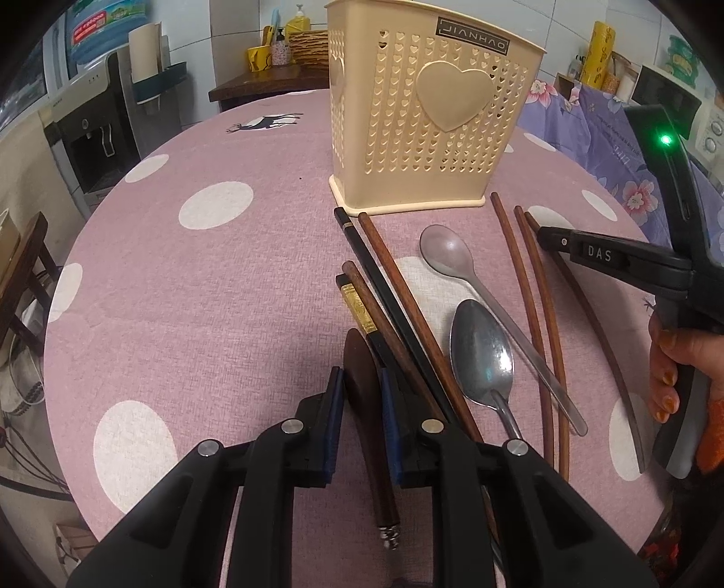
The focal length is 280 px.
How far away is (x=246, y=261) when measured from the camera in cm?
16.7

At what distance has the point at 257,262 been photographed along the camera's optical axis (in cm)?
16.7

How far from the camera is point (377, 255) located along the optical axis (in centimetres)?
17.5

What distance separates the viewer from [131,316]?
0.451 feet

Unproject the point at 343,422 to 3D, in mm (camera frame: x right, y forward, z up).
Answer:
(-9, 119, -54)

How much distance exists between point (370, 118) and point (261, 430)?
0.175m

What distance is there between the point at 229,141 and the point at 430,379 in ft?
1.146

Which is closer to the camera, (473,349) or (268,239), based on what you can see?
(473,349)

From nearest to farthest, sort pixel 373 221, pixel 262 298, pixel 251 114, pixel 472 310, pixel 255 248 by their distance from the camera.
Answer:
pixel 472 310 < pixel 262 298 < pixel 255 248 < pixel 373 221 < pixel 251 114

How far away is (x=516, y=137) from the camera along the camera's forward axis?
37.1cm

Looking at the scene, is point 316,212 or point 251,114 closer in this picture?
point 316,212

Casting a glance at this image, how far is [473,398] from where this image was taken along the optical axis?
125 mm

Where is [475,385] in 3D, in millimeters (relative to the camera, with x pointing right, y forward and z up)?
(56, 125, -40)

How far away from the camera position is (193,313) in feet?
0.471

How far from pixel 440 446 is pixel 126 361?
0.173 meters

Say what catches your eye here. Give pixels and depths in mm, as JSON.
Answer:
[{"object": "dark wooden spoon", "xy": [362, 371], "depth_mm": 120}, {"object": "cream perforated utensil holder", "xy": [425, 131], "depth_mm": 152}]

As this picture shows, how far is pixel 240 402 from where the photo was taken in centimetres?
11.9

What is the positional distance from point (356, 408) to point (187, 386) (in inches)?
3.50
